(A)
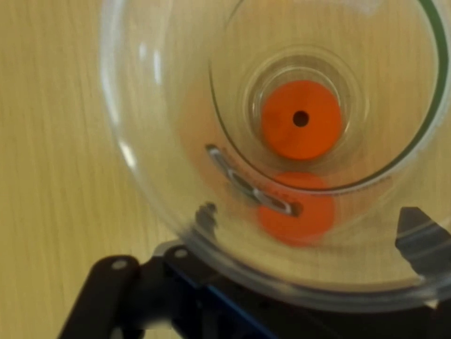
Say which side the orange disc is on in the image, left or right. right
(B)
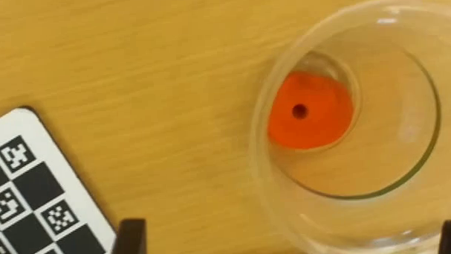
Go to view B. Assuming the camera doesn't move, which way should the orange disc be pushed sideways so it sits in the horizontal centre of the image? left
